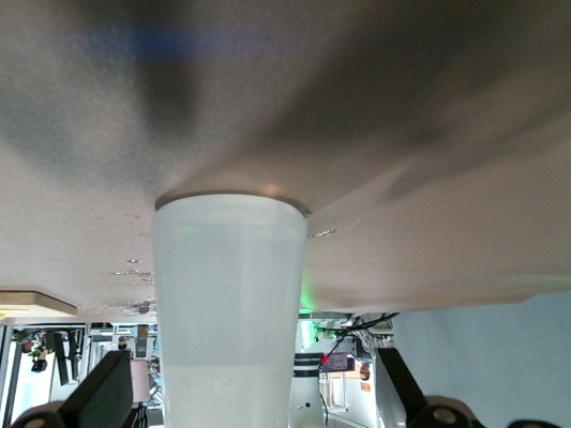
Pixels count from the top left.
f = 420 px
Looking through the camera, the bottle at 228,318 is about 15.8 centimeters away.
Point 269,9 appears at a camera distance of 7.1 centimeters.
The distance between the lens and point 569,370 is 131.2 centimeters.
